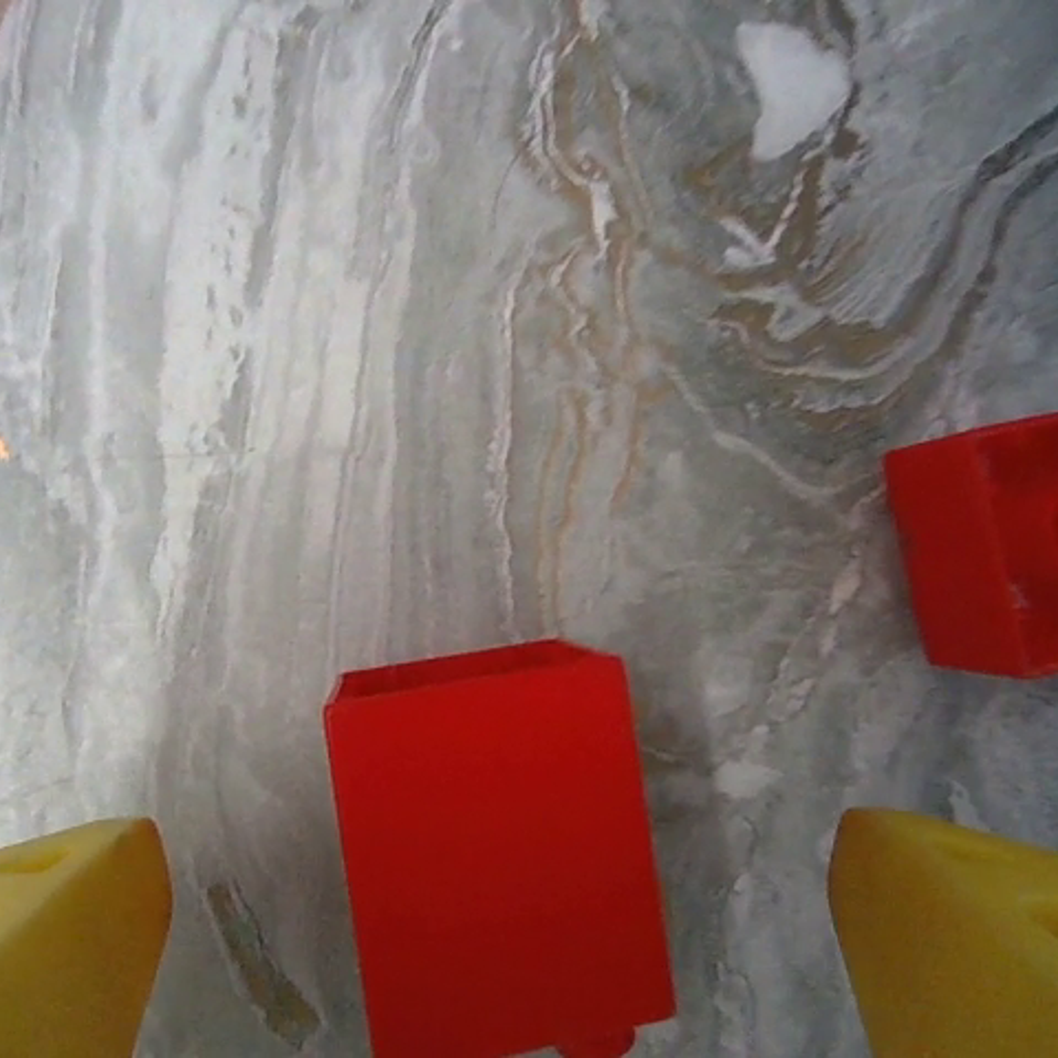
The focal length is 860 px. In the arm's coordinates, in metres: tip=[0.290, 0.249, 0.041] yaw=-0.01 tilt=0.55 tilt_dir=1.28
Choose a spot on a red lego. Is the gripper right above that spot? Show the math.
Red lego: at (492, 840)
Where the gripper would land: (502, 855)
Error right in the picture ~ -0.002 m
Error up in the picture ~ 0.003 m
Picture right, in the arm's axes = (cos(yaw), sin(yaw)) = (cos(-0.01), sin(-0.01)) = (1.000, -0.010)
Picture up, in the arm's axes = (-sin(yaw), cos(yaw)) = (0.010, 1.000)
Move = error right * picture right + error up * picture up = -0.002 * (1.000, -0.010) + 0.003 * (0.010, 1.000) = (-0.002, 0.003) m
Goal = tip + move = (0.290, 0.249) + (-0.002, 0.003) = (0.288, 0.252) m
Length of the move = sqrt((-0.002)**2 + 0.003**2) = 0.004 m
Lined up (within 0.02 m)? 0.004 < 0.02, so yes
